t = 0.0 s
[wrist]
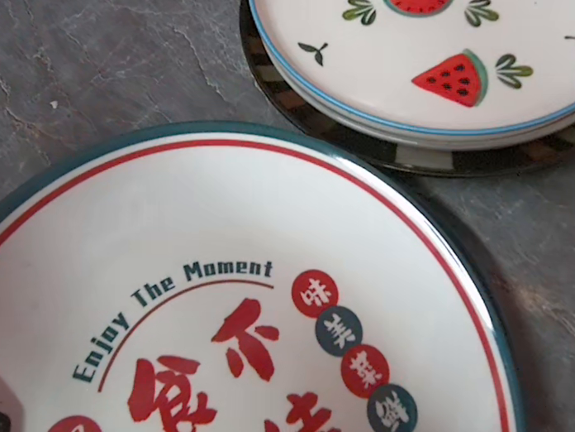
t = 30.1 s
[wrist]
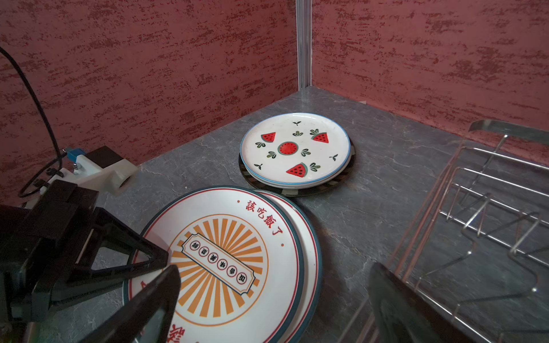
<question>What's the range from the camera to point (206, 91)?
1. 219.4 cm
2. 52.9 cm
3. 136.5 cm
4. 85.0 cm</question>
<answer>2</answer>
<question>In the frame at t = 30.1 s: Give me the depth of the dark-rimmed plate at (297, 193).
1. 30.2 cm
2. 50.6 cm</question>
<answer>1</answer>
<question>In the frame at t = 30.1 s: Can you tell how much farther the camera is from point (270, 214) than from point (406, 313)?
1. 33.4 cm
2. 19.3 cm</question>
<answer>2</answer>
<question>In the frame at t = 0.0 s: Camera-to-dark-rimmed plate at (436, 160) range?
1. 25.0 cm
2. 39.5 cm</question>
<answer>1</answer>
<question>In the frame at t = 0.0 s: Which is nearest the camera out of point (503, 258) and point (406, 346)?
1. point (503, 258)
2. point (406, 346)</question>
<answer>2</answer>
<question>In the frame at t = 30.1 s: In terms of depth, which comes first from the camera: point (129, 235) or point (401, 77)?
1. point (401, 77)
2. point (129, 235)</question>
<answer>2</answer>
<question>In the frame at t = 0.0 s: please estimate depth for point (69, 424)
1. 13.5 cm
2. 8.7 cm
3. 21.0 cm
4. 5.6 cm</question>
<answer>3</answer>
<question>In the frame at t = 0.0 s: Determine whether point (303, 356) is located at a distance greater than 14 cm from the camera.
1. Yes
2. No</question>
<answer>1</answer>
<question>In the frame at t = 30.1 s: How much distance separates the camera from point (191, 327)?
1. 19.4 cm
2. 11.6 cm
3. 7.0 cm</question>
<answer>1</answer>
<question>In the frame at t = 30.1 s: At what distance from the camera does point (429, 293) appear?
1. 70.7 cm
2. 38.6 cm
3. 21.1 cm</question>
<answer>3</answer>
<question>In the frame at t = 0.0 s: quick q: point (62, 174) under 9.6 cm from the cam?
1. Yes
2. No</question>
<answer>2</answer>
